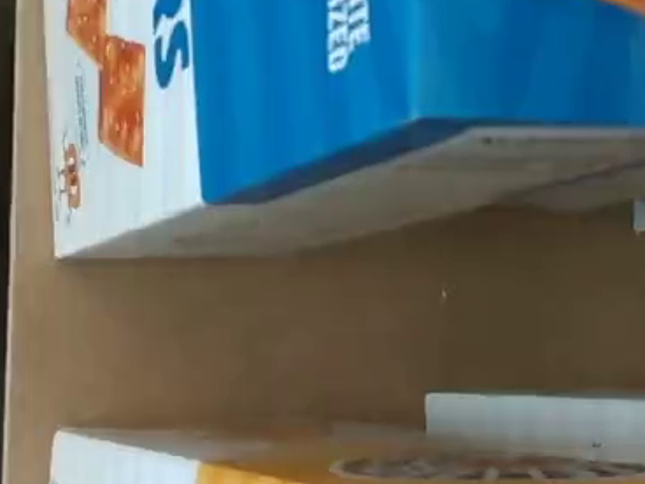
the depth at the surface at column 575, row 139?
From the viewpoint of this photo, the surface at column 575, row 139 is 14.3 centimeters away.
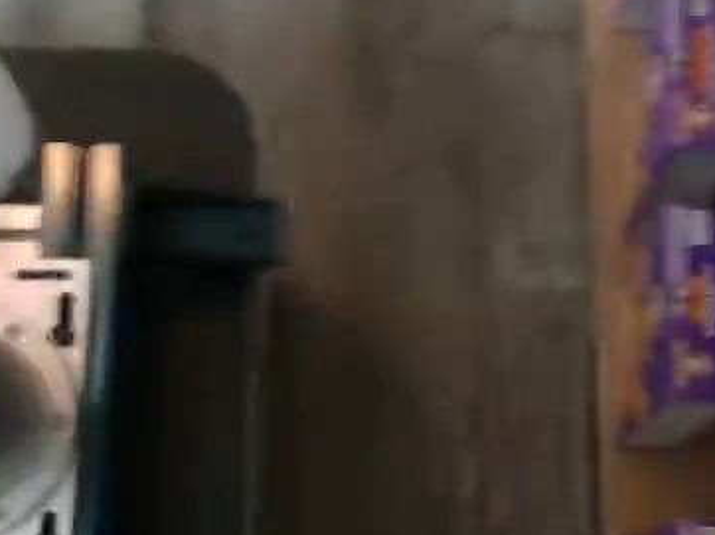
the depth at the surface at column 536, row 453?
From the viewpoint of this photo, the surface at column 536, row 453 is 104.9 centimeters away.
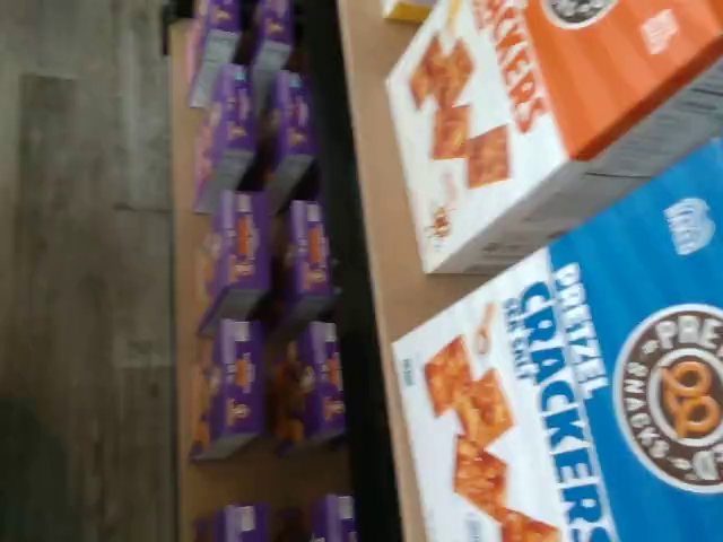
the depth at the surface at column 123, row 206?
From the viewpoint of this photo, the surface at column 123, row 206 is 113.3 centimeters away.
